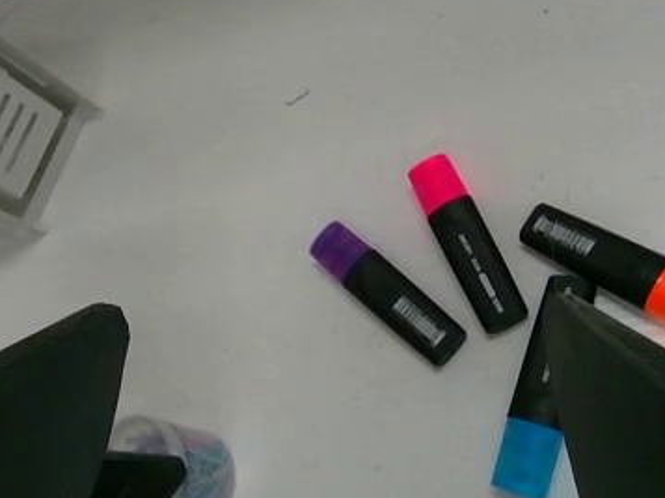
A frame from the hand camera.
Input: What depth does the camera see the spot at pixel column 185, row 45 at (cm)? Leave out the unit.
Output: 57.2
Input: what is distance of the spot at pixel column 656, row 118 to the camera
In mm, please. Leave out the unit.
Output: 374
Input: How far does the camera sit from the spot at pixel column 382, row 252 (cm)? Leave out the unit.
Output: 42.2
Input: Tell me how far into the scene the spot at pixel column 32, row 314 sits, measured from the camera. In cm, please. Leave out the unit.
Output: 54.2
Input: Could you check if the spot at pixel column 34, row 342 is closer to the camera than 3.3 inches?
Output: No
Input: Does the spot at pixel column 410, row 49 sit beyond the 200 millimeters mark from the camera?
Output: Yes
